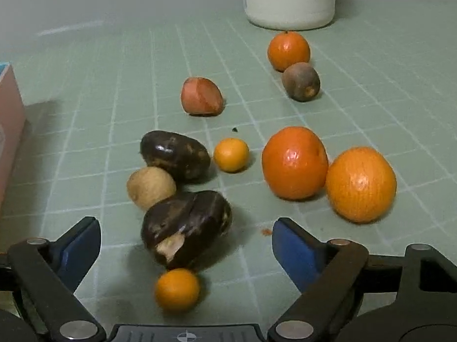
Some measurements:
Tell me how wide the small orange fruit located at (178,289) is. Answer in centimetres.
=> 2.0 centimetres
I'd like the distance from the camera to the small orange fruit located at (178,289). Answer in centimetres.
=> That's 14.5 centimetres.
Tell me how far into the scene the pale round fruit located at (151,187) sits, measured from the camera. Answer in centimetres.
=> Its depth is about 19.4 centimetres.
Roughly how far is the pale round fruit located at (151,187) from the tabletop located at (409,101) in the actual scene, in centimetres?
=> Best guess: 23.3 centimetres.
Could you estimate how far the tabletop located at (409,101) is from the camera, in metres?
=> About 0.275 metres from the camera.
